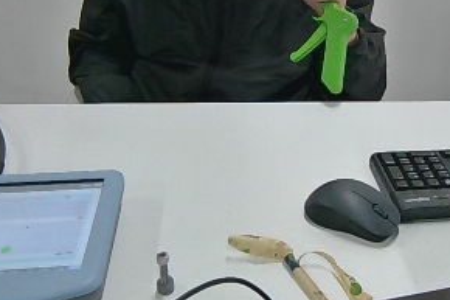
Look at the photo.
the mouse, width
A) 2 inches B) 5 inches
A) 2 inches
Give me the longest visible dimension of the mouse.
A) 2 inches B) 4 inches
B) 4 inches
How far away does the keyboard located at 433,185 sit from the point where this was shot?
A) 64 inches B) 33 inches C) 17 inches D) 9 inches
B) 33 inches
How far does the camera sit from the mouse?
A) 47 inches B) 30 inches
B) 30 inches
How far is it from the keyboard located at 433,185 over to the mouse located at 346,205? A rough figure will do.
5 inches
